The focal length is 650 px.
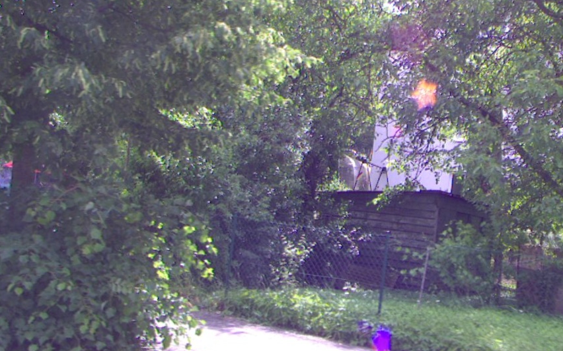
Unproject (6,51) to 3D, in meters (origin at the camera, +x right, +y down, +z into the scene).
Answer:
(-1.82, -0.79, 4.81)

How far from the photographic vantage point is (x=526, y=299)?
34.2ft

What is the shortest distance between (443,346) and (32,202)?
13.9 ft

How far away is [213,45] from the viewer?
5115 millimetres

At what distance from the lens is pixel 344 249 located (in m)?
13.5

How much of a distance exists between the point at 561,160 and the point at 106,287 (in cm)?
683

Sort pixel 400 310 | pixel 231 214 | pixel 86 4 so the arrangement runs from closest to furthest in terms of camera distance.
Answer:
1. pixel 86 4
2. pixel 400 310
3. pixel 231 214

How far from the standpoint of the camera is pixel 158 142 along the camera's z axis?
19.5ft

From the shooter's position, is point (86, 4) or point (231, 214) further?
point (231, 214)

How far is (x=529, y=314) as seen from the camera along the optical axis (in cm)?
973

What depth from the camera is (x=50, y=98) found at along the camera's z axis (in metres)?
5.62

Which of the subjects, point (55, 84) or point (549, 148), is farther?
point (549, 148)

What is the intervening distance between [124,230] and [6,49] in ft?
5.63

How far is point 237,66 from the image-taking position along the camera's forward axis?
5132 millimetres

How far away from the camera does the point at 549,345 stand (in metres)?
6.51

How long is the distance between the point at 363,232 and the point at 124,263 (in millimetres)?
10608

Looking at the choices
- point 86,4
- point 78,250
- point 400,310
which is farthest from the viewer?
point 400,310

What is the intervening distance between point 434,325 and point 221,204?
5198mm

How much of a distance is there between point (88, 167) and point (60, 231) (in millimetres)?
555

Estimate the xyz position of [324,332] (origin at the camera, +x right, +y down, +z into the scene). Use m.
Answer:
(0.52, 1.84, 7.84)

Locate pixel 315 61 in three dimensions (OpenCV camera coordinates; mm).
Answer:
(347, -1052, 6383)

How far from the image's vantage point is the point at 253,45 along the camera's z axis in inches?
213

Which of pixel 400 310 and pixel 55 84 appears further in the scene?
pixel 400 310
